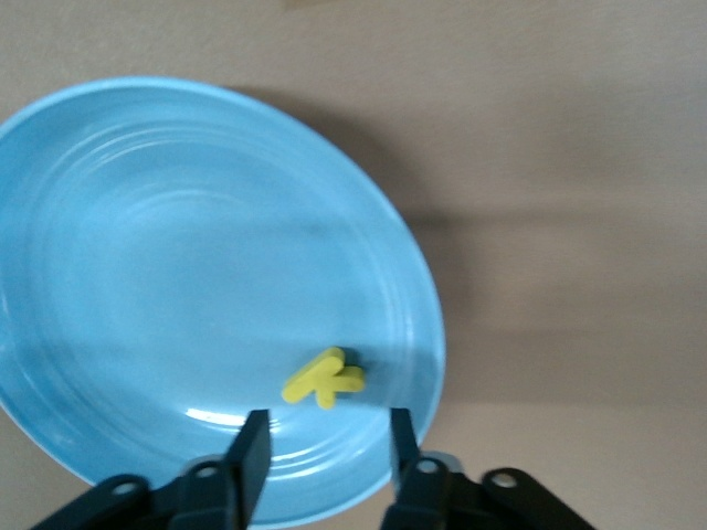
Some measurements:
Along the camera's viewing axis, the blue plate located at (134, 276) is 7.1 in out.
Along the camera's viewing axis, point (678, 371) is 6.8 in out.
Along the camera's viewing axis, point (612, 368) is 6.9 in out.
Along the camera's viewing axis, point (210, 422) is 8.1 in out.
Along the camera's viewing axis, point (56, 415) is 7.7 in out.
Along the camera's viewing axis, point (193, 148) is 6.1 in out.
